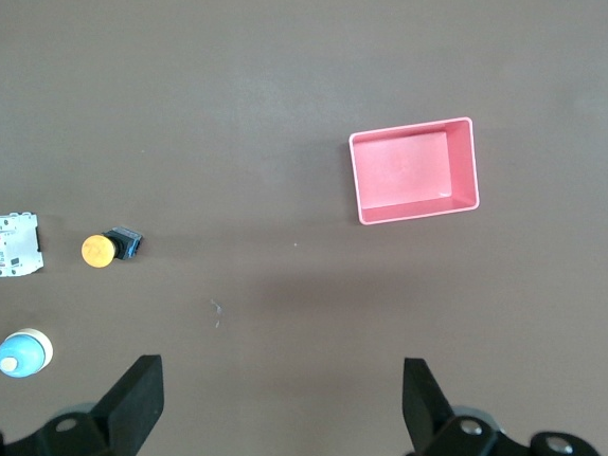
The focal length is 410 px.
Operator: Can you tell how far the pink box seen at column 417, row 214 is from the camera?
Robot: 19.6 in.
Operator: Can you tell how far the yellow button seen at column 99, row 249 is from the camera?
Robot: 19.2 in.
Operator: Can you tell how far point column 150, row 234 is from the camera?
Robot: 22.2 in.
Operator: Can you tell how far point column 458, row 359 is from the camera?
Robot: 23.1 in.
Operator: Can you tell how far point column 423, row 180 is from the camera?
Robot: 21.4 in.
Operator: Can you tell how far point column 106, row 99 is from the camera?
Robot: 21.1 in.
